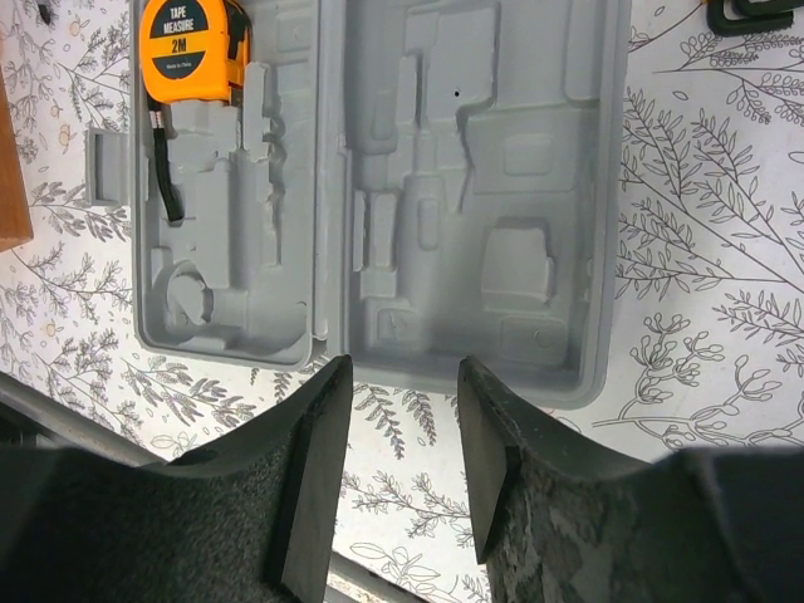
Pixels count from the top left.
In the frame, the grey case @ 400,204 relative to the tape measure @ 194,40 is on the right.
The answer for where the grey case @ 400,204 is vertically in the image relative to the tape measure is down.
